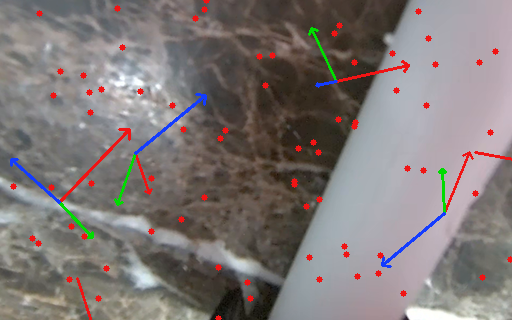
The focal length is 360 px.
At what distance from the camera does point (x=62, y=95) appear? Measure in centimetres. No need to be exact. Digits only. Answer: 8
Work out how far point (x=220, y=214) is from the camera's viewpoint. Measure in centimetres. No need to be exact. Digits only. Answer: 9
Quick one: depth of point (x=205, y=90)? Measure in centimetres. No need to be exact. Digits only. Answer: 7
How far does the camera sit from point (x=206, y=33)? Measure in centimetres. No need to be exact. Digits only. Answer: 7
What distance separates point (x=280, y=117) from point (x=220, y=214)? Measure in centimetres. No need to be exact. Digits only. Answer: 3
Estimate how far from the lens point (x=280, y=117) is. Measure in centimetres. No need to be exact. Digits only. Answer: 8
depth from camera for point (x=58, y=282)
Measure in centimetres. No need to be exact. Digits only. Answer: 10
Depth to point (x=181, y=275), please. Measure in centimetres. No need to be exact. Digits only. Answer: 10
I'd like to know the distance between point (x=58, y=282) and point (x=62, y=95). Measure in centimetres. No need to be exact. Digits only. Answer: 5
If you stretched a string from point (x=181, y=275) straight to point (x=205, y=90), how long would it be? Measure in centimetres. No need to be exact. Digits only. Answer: 5
